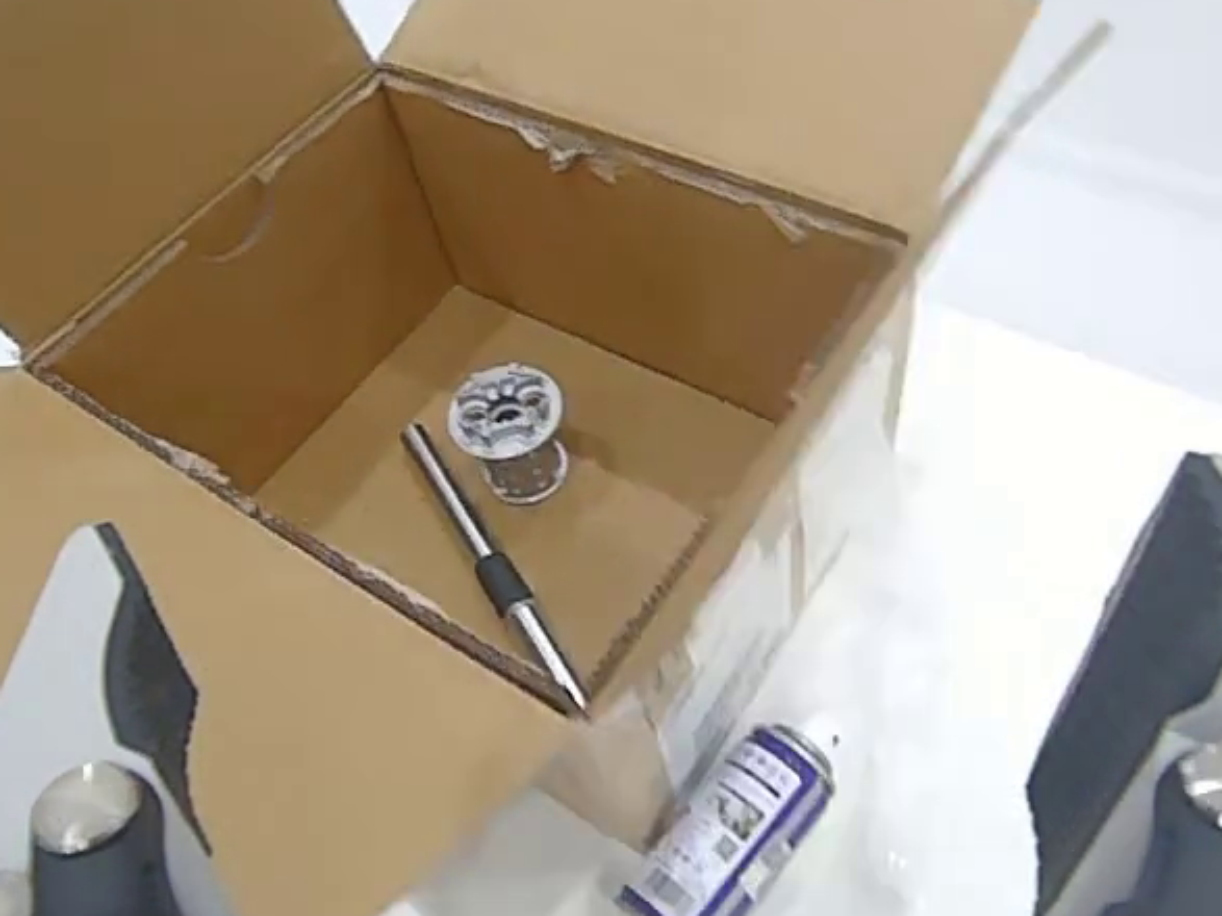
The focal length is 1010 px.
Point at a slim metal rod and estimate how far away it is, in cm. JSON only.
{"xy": [492, 571], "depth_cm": 48.7}
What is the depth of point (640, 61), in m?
0.456
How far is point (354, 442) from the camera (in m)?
0.559
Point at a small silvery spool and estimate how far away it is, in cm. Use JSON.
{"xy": [511, 419], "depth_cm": 50.4}
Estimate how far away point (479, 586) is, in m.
0.496
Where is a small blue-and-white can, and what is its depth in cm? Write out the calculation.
Position in the image: (731, 831)
Opposite edges: (686, 807), (777, 876)
Apparent size = √((777 − 686)² + (876 − 807)²) = 114 px
Actual size ≈ 4.3 cm
Distance from the camera = focal length × actual size ÷ apparent size = 1010 × 4.3 ÷ 114 = 38.1 cm
